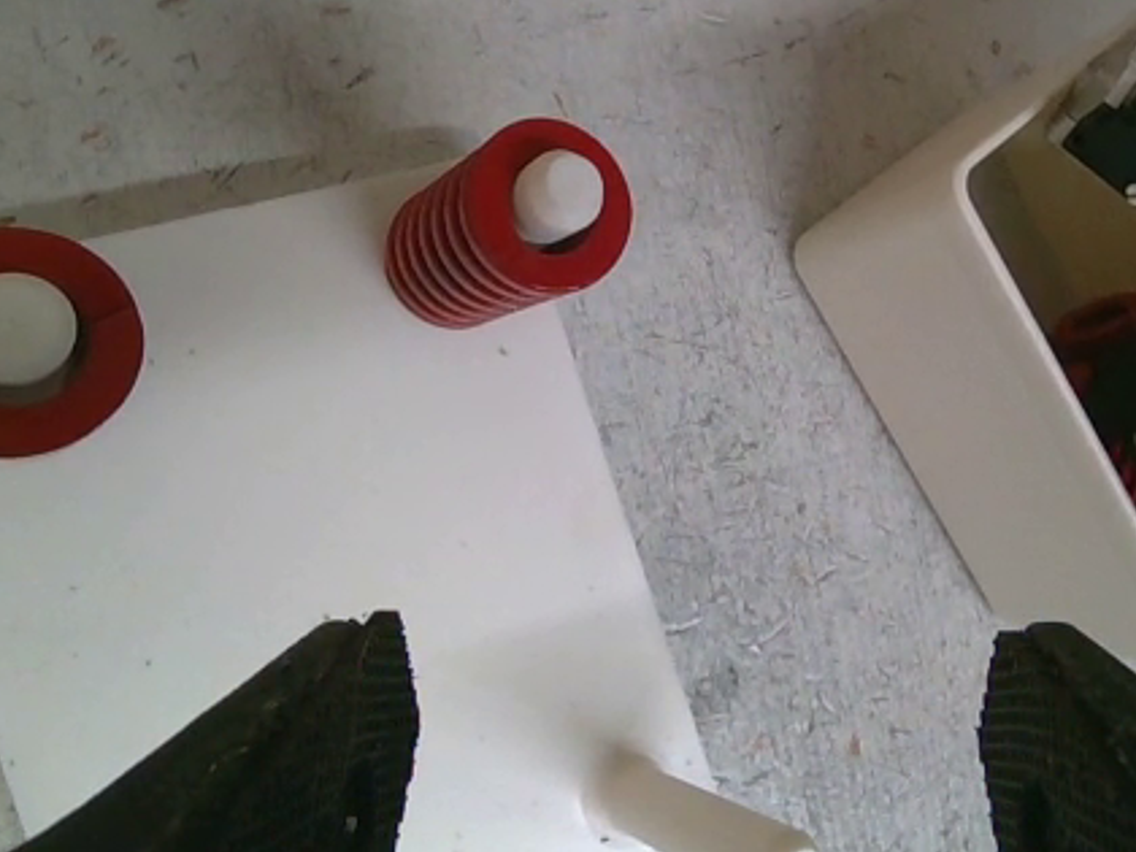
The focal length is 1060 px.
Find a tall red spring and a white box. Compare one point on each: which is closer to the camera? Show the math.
Tall red spring: pixel (509, 225), depth ≈ 17.1 cm
White box: pixel (1012, 382), depth ≈ 24.4 cm
Compare the depths: 17.1 < 24.4
Closer: tall red spring
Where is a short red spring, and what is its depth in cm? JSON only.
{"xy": [6, 339], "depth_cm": 12.8}
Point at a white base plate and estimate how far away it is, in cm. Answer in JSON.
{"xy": [282, 490], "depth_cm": 19.6}
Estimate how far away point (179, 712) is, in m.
0.182
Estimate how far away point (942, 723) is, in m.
0.289
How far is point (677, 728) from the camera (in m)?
0.230
